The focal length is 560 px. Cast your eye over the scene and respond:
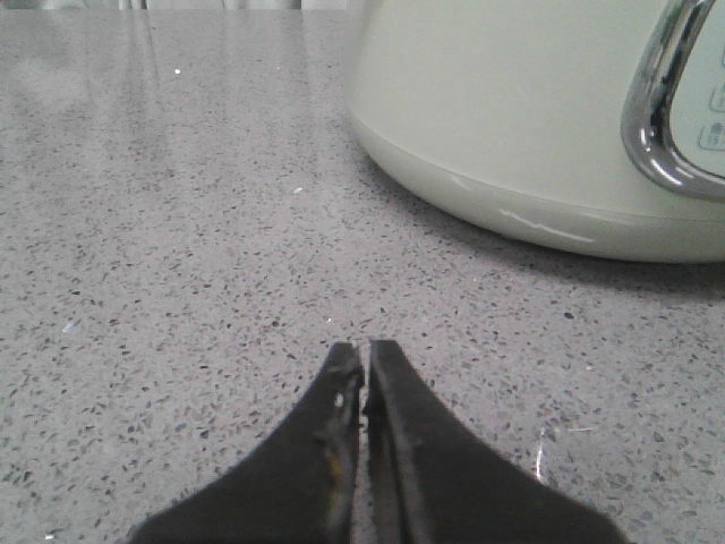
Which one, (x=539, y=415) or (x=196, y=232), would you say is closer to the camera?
(x=539, y=415)

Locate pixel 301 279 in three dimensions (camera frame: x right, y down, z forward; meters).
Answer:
(-0.024, 0.012, 0.217)

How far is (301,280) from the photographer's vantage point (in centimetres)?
21.6

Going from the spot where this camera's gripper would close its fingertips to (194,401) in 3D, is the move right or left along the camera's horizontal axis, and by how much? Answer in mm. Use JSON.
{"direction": "left", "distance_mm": 50}

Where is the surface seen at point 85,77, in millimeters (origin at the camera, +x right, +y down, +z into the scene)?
(-199, -123, 404)

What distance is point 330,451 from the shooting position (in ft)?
0.233

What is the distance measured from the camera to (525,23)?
6.75 inches

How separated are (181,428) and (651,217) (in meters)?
0.162

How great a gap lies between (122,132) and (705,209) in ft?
0.965

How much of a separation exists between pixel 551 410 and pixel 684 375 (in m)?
0.049

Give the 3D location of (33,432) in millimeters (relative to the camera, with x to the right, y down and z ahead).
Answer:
(-92, 51, 157)

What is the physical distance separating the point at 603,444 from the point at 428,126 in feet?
0.396

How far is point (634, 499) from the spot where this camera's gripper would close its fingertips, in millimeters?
82

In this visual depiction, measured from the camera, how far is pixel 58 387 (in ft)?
0.558

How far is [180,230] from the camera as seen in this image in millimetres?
242

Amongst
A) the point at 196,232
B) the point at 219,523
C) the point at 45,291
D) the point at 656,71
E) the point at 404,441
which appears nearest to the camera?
the point at 219,523

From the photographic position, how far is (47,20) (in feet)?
1.749

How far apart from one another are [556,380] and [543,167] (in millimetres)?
70

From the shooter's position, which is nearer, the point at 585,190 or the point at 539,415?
the point at 539,415

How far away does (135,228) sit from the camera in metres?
0.243

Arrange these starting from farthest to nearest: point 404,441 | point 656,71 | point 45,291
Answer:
point 45,291 → point 656,71 → point 404,441

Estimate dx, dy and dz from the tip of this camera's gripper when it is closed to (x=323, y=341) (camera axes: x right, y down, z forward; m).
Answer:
(-0.013, -0.002, 0.072)

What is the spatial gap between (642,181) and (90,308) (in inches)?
7.54

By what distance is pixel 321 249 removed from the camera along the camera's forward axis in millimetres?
233

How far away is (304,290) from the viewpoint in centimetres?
21.1

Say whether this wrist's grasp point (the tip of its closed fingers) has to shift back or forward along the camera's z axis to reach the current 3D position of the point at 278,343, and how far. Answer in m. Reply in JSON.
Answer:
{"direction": "forward", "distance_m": 0.071}

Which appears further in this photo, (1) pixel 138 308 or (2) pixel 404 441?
(1) pixel 138 308
